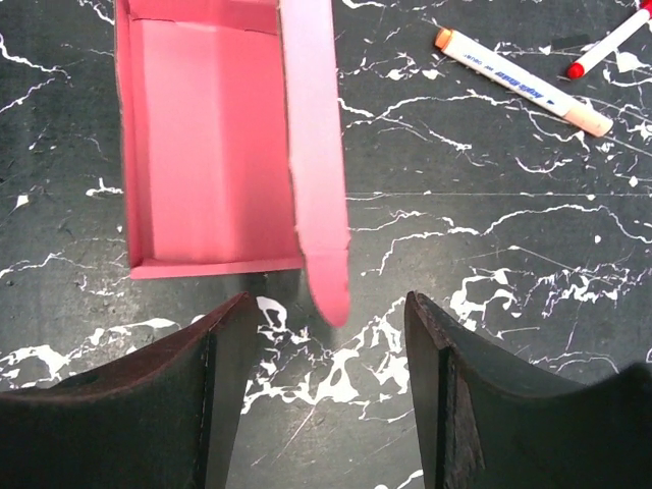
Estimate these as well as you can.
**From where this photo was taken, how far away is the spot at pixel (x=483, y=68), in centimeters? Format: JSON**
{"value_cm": 25.2}

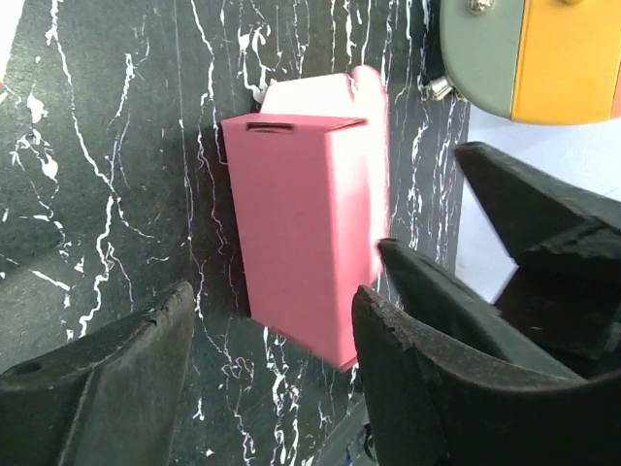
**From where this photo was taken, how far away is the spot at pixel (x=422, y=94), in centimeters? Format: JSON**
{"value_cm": 49.2}

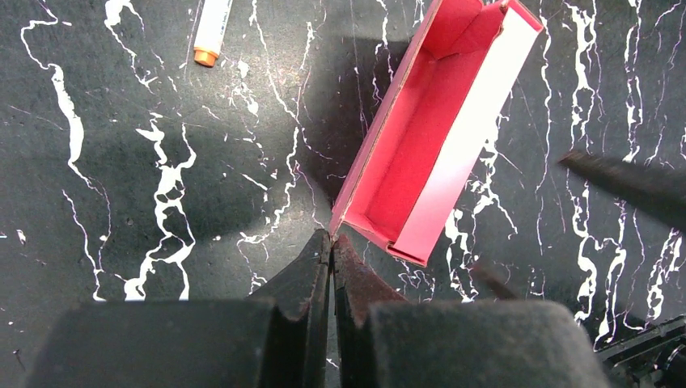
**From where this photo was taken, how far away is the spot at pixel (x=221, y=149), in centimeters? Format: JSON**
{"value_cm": 20.4}

